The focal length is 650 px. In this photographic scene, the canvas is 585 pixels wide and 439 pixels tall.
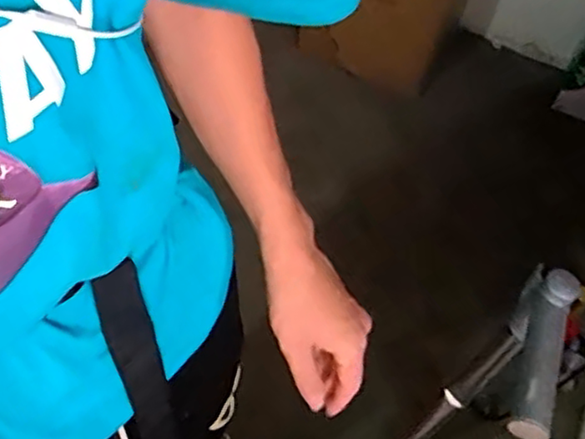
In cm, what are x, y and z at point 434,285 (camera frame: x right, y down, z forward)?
(31.7, 14.4, 150.8)

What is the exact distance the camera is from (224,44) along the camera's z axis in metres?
0.420

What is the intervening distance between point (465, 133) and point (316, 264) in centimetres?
127.2

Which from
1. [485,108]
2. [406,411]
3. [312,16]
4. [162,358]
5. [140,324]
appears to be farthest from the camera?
[485,108]

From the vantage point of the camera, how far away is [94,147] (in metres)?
0.296

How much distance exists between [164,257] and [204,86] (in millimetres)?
118

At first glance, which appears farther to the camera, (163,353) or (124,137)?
(163,353)

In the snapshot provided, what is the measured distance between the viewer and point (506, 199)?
1.544m

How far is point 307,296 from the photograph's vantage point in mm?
496

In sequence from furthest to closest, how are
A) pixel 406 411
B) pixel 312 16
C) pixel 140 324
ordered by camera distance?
pixel 406 411 → pixel 140 324 → pixel 312 16

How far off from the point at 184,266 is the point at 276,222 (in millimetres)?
75

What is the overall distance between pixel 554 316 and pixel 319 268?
0.197 m

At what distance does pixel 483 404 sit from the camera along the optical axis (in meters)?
1.326

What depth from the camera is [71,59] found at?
0.827 ft

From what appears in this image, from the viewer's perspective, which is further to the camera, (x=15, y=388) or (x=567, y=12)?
(x=567, y=12)

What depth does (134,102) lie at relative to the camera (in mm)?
309

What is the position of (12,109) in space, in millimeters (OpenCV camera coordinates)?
(-105, -41, 237)

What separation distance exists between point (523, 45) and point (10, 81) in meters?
1.754

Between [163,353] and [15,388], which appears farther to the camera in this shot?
[163,353]

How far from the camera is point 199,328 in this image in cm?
50.4

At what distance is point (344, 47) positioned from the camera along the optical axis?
1.659 meters

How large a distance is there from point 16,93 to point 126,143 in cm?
8.9

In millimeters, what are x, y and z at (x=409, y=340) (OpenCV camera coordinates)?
(250, 258, 1458)
